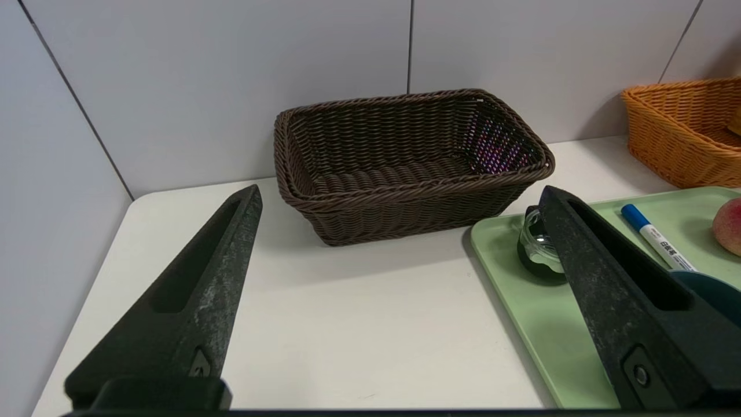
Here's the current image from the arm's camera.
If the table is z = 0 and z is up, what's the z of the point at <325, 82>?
Approx. 13.3 centimetres.
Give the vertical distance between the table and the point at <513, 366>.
Approx. 0.0 centimetres.
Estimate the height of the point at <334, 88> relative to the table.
Approx. 12.5 centimetres.
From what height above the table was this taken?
Approx. 32.3 centimetres.
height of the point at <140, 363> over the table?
Approx. 26.2 centimetres.
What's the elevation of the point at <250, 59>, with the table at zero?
Approx. 17.1 centimetres.
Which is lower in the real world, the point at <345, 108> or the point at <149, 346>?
The point at <345, 108>.
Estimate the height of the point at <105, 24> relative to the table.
Approx. 22.1 centimetres.
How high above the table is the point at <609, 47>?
Approx. 14.4 centimetres.
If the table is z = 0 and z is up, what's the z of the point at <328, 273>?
Approx. 0.0 centimetres.
